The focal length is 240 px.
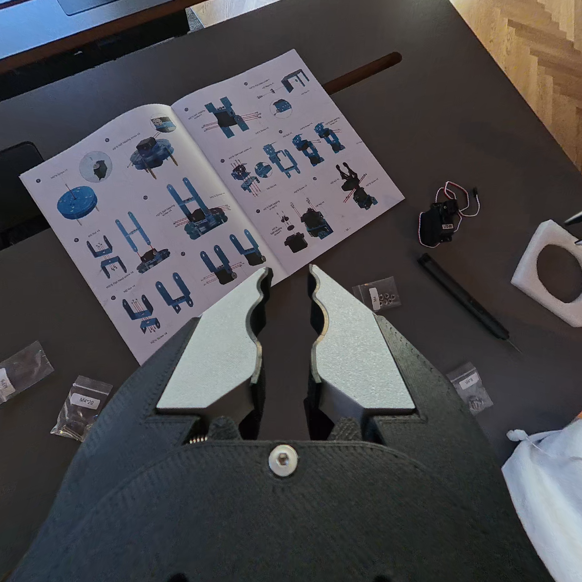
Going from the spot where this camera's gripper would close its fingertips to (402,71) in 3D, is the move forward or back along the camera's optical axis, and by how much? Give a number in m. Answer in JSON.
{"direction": "forward", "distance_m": 0.239}

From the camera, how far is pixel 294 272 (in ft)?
1.058

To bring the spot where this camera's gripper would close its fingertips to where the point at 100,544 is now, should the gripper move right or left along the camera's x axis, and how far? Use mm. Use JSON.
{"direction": "left", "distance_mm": 31}

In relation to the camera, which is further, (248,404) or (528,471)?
(528,471)

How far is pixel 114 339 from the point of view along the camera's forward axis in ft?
0.935

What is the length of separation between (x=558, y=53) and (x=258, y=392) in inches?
132.97

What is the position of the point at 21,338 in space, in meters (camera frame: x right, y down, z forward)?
(-0.301, 0.053, 0.273)

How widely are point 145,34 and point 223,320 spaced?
1.326 meters

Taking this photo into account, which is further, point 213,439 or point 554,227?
point 554,227

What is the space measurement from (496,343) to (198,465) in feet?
1.390

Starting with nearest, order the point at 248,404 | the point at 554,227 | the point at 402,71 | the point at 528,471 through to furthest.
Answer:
the point at 248,404
the point at 528,471
the point at 554,227
the point at 402,71

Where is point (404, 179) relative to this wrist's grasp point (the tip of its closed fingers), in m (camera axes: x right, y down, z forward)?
(0.169, -0.152, 0.210)

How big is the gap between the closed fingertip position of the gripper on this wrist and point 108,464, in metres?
0.119

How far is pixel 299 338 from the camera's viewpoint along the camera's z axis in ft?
1.019

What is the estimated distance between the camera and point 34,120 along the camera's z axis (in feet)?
1.016

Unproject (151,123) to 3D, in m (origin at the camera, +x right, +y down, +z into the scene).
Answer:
(-0.178, -0.213, 0.311)

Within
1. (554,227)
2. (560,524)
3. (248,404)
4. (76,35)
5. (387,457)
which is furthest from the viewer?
(76,35)

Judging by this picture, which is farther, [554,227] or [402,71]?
[402,71]

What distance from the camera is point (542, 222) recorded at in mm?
380

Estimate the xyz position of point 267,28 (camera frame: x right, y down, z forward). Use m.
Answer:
(-0.036, -0.403, 0.374)

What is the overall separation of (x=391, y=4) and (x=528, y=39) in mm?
2684

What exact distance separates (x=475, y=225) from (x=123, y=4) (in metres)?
1.236

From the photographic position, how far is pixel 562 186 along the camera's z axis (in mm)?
395

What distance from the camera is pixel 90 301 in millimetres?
288

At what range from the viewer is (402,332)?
0.328 m

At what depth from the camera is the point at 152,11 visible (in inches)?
31.85

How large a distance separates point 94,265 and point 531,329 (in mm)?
589
